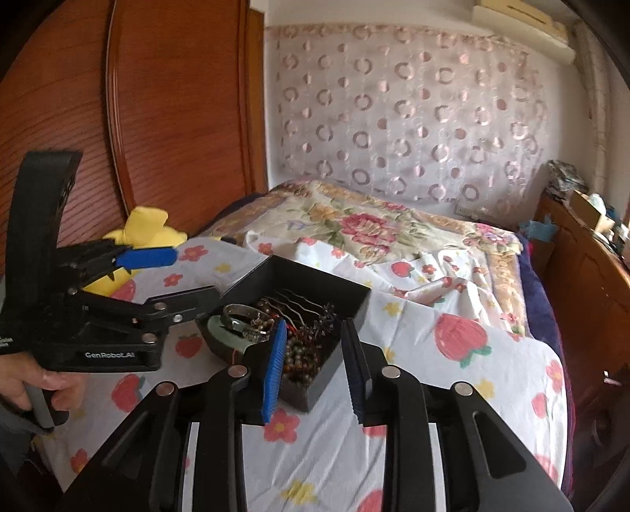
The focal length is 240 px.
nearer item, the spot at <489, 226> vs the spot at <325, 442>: the spot at <325, 442>
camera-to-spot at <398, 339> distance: 25cm
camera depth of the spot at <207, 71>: 72cm
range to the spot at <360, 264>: 73cm
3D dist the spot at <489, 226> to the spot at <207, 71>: 155cm
